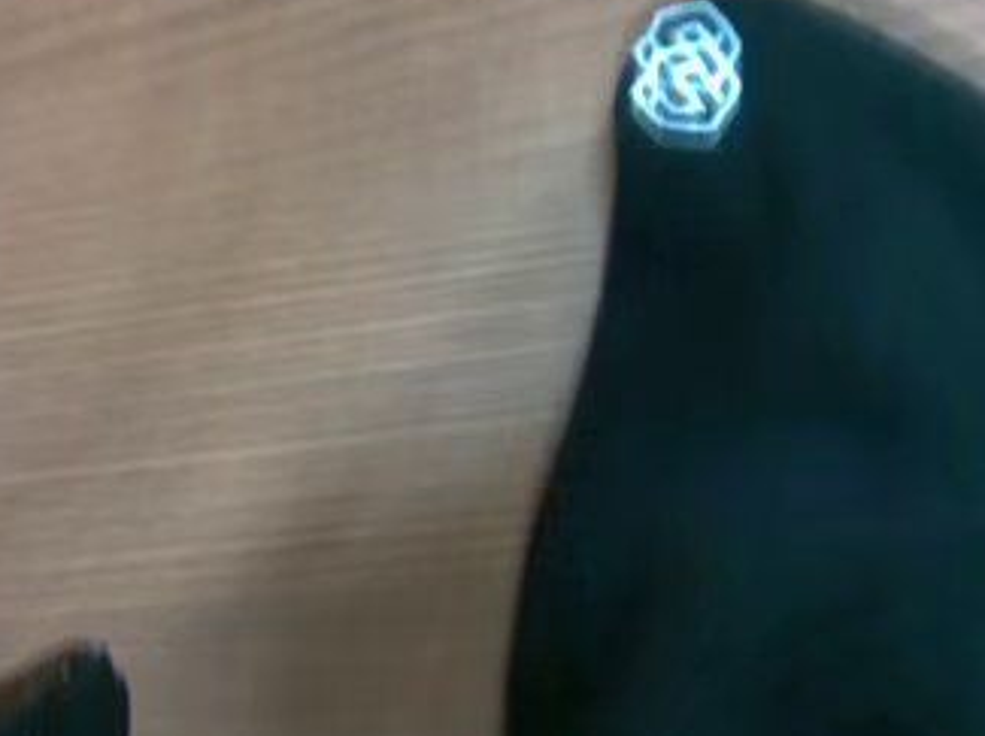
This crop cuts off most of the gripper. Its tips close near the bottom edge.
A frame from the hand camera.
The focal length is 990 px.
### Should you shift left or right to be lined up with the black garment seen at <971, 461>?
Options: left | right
right

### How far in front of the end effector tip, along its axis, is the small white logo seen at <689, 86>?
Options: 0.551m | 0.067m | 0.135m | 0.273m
0.135m

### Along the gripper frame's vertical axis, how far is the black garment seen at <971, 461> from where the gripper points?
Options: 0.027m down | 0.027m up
0.027m down

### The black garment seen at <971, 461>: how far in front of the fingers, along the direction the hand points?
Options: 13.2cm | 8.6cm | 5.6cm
8.6cm

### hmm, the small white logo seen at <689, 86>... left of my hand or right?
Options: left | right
right

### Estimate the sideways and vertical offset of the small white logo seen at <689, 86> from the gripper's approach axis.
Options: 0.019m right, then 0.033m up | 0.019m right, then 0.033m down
0.019m right, then 0.033m up

